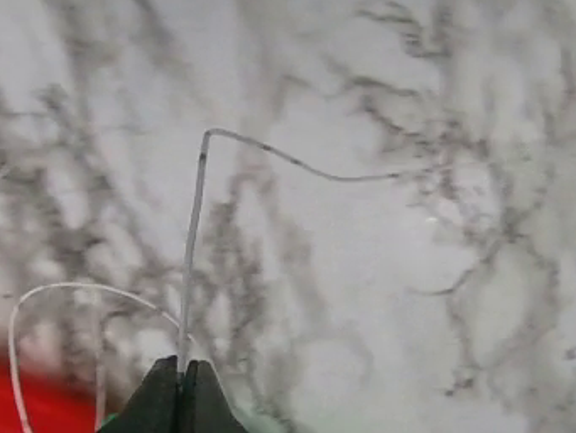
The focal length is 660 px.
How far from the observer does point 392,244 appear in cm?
28.2

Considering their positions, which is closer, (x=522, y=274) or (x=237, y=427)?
(x=237, y=427)

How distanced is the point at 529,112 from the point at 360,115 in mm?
60

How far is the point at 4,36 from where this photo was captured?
28.4cm

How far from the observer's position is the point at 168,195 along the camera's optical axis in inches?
11.70

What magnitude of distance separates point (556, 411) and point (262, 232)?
0.15 meters

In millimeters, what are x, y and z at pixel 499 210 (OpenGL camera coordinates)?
(81, 2, -267)

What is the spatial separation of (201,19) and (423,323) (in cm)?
15.7

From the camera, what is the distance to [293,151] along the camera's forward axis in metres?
0.28

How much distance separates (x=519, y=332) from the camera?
286 millimetres

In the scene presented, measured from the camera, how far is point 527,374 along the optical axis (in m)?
0.29

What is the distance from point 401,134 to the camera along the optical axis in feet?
0.86

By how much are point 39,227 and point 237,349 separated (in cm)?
11.6

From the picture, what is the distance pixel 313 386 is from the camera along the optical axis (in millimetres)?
323

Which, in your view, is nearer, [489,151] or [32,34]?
[489,151]

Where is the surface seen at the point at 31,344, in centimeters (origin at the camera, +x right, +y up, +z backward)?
(-14.5, -7.2, -35.7)

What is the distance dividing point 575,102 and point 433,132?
48 millimetres

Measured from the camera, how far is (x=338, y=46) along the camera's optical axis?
0.840 ft

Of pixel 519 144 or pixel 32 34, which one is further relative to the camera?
pixel 32 34

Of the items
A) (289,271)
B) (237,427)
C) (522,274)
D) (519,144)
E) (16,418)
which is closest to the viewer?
(237,427)

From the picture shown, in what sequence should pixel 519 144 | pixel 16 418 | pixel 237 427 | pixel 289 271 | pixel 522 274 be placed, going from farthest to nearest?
pixel 16 418 → pixel 289 271 → pixel 522 274 → pixel 519 144 → pixel 237 427

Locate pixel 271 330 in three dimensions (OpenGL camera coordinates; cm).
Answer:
(-0.8, -5.5, -31.5)

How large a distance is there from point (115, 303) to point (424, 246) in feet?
0.51
